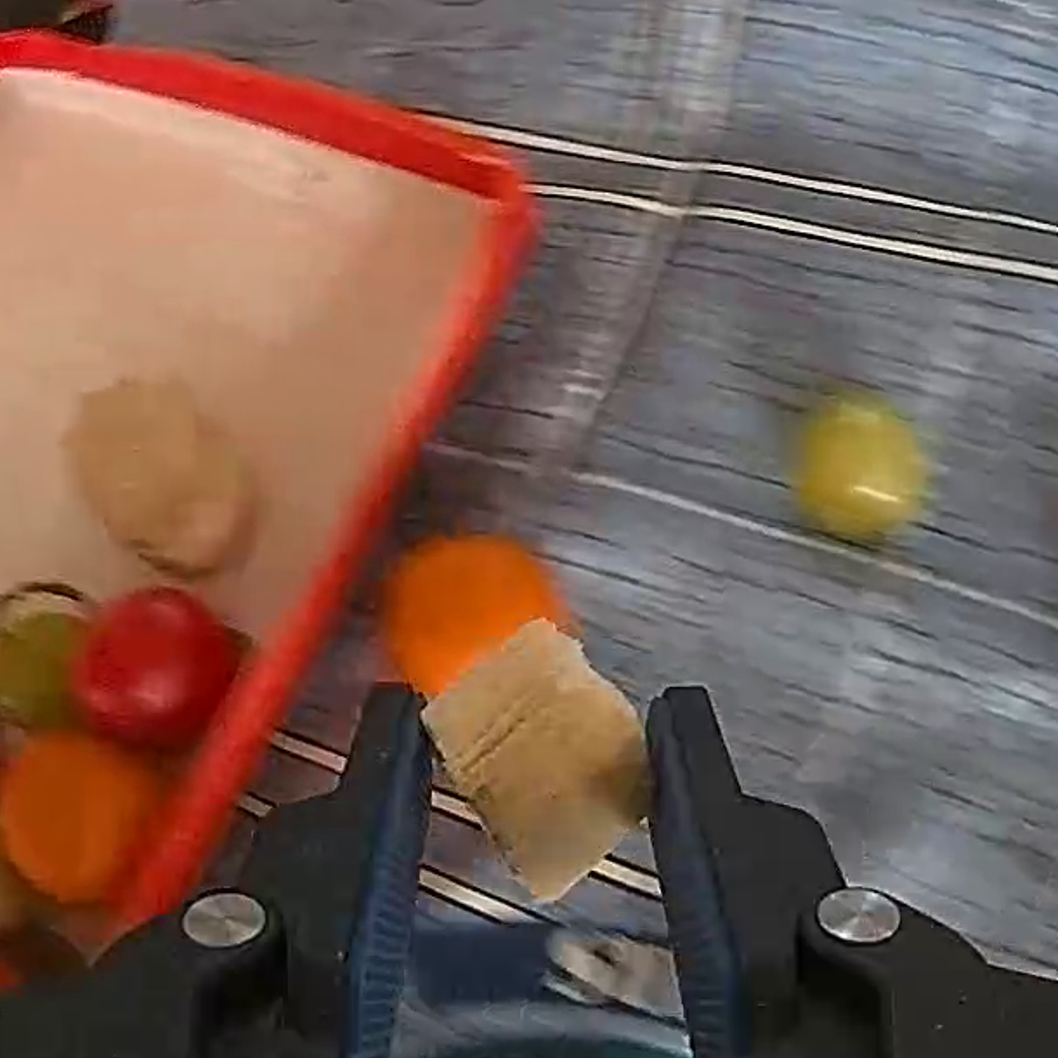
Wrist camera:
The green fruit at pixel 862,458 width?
I'd estimate 2.4 centimeters.

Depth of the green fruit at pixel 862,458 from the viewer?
That's 18.3 centimeters.

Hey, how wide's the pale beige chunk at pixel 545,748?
The pale beige chunk at pixel 545,748: about 2.0 centimeters.

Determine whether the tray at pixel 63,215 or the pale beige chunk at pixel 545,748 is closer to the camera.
The pale beige chunk, it seems.

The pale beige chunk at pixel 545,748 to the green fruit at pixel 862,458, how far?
Somewhere around 9.7 centimeters.

